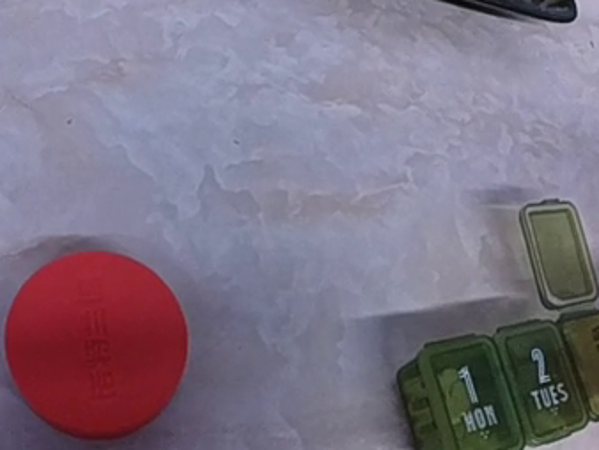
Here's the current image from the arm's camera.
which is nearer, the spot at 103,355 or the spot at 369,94 The spot at 103,355.
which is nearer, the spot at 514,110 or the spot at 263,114 The spot at 263,114.
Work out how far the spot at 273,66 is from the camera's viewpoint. 0.247 m.
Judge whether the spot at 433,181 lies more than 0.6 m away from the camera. No.
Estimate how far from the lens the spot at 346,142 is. 0.241 m.
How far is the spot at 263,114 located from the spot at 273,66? 0.025 m.
